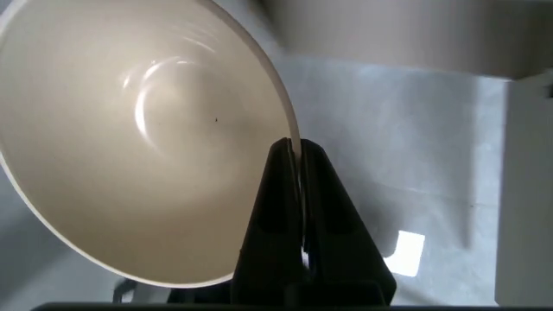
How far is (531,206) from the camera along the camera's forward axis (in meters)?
0.43

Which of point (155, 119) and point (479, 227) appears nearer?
point (155, 119)

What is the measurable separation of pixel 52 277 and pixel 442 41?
960 mm

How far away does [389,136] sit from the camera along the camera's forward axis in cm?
65.7

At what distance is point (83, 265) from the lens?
725 mm

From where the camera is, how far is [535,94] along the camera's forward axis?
1.397ft

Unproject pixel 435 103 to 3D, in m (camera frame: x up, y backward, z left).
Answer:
(0.116, -0.630, -0.357)

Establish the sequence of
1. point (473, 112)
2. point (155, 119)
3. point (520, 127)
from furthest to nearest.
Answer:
point (473, 112) > point (520, 127) > point (155, 119)

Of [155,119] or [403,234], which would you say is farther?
[403,234]

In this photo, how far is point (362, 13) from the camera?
1.783ft

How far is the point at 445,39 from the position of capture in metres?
0.51

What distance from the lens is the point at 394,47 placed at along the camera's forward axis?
54.1cm

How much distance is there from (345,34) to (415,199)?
403mm

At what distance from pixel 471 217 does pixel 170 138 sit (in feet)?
2.25

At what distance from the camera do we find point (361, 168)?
2.220 feet

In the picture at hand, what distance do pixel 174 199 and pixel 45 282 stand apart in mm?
675

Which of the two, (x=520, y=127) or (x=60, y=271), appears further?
(x=60, y=271)

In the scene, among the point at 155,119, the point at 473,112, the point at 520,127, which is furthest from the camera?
the point at 473,112

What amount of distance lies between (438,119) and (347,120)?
0.648 feet

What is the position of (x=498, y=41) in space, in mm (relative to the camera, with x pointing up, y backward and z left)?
(199, -489, -389)

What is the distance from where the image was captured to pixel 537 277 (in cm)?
41.7

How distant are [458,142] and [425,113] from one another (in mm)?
96

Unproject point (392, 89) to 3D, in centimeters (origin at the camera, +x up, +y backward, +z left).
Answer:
(15.1, -64.7, -26.8)
